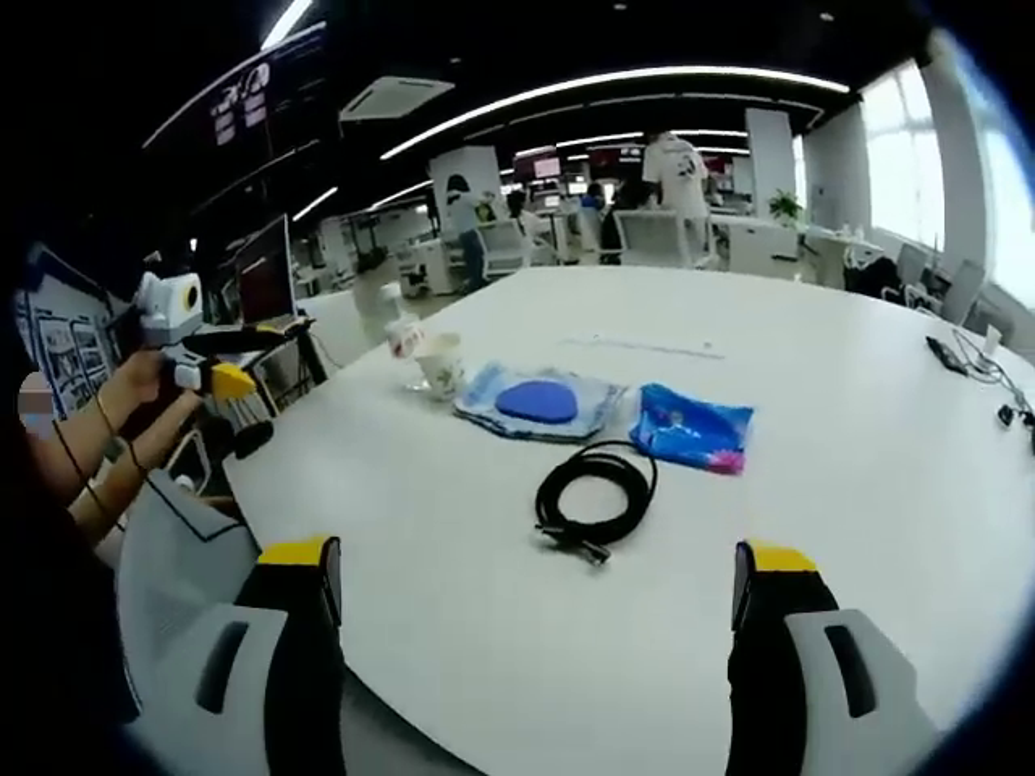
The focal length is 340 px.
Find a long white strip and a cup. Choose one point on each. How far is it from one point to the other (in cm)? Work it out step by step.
Long white strip: pixel (332, 189), depth ≈ 450.1 cm
Cup: pixel (437, 354), depth ≈ 45.2 cm
Gap across the image ≈ 498.8 cm
Depth gap = 450.1 - 45.2 = 404.9 cm
Distance = sqrt(gap across the image^2 + depth gap^2) = sqrt(498.8^2 + 404.9^2) = 642.5 cm
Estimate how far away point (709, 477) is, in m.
0.294
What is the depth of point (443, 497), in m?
0.334
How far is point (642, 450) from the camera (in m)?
0.338
